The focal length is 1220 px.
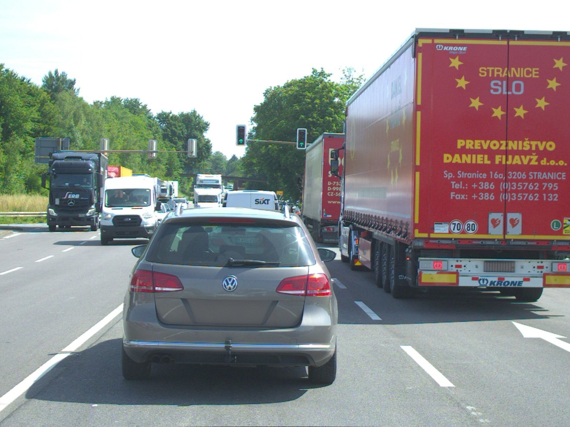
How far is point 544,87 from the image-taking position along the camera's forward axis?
1678 cm

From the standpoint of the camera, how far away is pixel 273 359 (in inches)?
355

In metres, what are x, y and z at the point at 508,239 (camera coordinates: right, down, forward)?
(3.05, 0.35, 16.75)

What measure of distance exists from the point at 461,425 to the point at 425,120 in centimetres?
864

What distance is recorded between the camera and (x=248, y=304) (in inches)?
356

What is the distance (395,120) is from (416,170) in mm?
3268

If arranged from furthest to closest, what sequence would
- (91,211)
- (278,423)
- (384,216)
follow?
1. (91,211)
2. (384,216)
3. (278,423)

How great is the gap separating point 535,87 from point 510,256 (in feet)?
13.8

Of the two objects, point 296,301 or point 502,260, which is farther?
point 502,260

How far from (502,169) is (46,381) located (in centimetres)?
855

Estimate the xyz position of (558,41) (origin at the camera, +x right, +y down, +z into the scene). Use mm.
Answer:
(3740, -2334, 16734)

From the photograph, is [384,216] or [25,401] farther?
[384,216]

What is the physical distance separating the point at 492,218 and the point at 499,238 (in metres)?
0.29

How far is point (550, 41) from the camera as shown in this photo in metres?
16.7

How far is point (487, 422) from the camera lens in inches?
339

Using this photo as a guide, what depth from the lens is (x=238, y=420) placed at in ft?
27.9

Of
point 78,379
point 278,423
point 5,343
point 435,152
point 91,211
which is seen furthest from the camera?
point 91,211

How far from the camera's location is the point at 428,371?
11209 millimetres

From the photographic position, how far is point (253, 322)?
9045 millimetres

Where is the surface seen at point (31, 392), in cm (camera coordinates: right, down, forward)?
(-198, 139, 951)

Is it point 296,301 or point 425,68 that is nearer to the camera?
point 296,301

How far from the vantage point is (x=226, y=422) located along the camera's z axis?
8568 millimetres

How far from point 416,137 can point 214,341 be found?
943 cm
